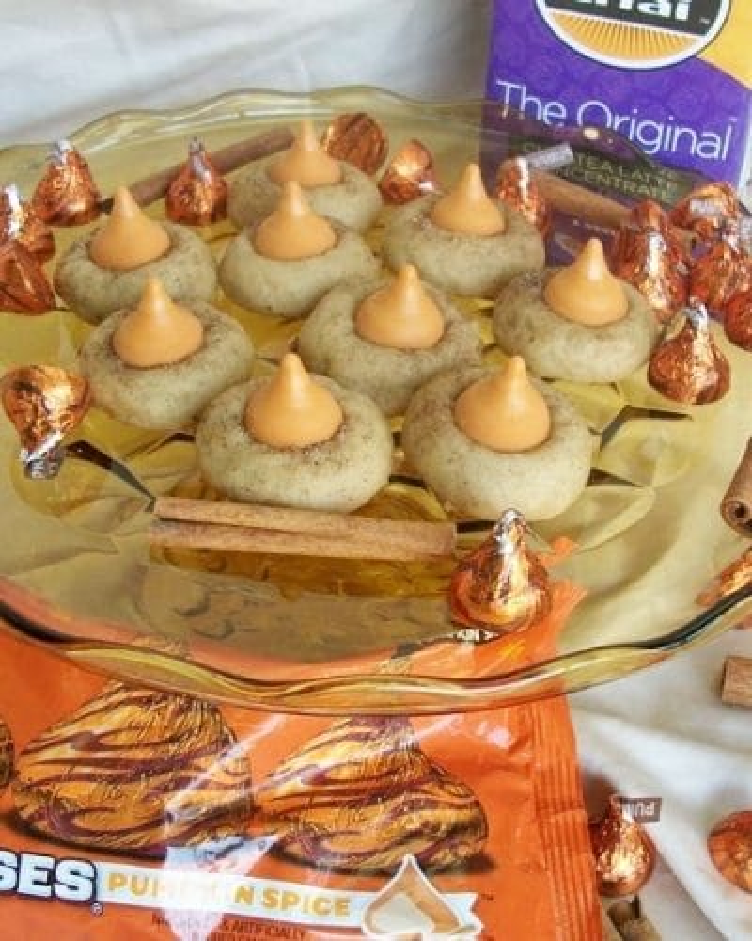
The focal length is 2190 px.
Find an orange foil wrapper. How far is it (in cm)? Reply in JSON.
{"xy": [651, 258], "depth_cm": 58.7}
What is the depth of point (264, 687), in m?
0.469
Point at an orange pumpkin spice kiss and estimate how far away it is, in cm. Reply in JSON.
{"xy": [504, 411], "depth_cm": 51.6}
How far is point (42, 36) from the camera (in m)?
0.689
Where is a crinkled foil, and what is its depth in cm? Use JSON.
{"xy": [501, 582], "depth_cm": 48.3}
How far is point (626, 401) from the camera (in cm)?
56.5
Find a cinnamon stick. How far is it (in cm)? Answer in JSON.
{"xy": [296, 531], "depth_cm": 50.3}
